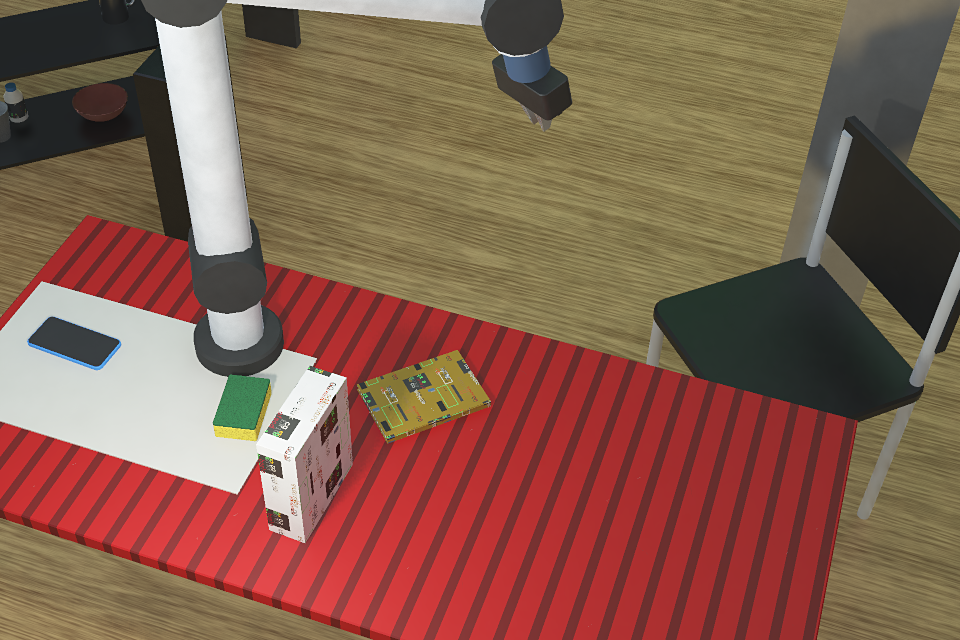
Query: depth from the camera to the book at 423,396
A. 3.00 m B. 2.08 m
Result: B.
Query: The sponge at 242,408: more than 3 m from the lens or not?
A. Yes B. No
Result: B.
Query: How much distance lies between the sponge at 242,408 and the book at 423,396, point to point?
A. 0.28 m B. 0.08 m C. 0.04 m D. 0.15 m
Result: A.
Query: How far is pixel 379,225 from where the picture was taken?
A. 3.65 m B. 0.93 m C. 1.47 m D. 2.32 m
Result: A.
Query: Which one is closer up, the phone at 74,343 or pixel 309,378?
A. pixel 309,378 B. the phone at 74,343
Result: A.
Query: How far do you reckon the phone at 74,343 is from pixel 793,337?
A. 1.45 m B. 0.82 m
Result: A.
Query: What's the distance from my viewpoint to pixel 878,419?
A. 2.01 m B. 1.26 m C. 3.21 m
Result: C.
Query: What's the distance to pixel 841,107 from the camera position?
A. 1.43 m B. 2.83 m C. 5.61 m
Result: B.
